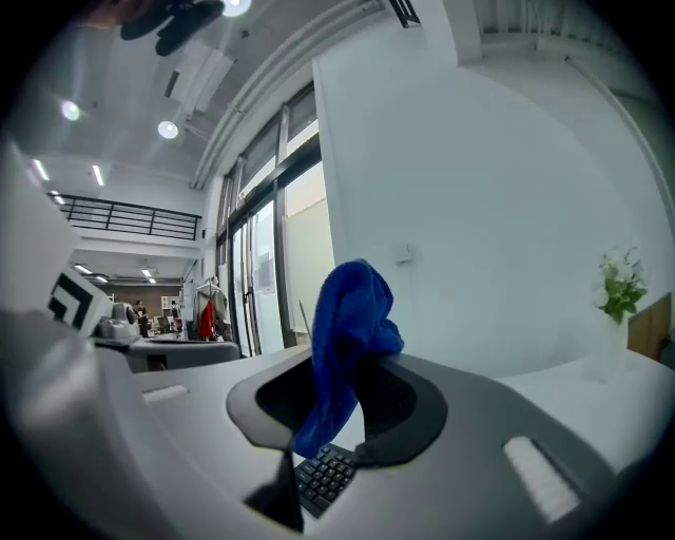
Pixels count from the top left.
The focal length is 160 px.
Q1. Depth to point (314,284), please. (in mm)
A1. ~1459 mm

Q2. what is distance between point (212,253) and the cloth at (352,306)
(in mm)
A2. ~4683 mm

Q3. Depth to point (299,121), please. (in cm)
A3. ~191.4 cm

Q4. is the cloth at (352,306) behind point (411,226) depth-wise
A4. nope

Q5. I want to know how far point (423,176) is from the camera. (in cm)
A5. ~64.6 cm

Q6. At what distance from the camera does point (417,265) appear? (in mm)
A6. ~658 mm

